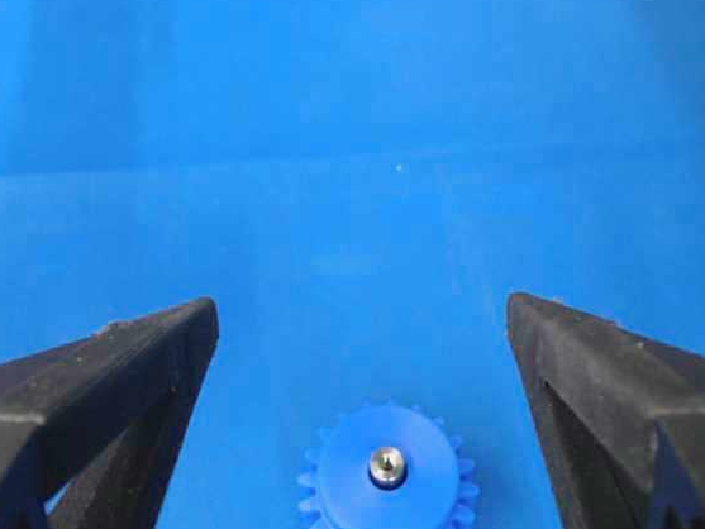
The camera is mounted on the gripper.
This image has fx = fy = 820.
The camera sees the shaft near x=385, y=466 at a depth of 10.8 inches.
The surface at x=304, y=184 sits 15.7 inches from the camera.
The range from the camera to the surface at x=490, y=190 is 15.5 inches.
From where the picture was taken, the surface at x=534, y=176 is about 15.6 inches away.
Looking at the surface at x=586, y=467 and the surface at x=119, y=257, what sits nearer the lens is the surface at x=586, y=467.
The surface at x=170, y=29 sits 18.2 inches from the camera.
